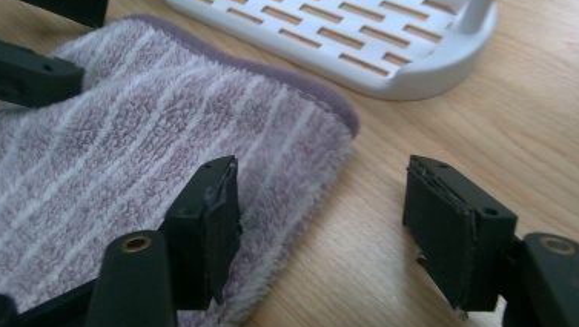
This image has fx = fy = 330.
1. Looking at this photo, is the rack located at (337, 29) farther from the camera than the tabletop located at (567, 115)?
yep
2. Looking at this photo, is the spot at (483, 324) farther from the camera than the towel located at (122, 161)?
nope
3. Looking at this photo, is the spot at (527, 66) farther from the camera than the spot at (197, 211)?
yep
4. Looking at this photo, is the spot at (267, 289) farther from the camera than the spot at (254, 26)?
nope
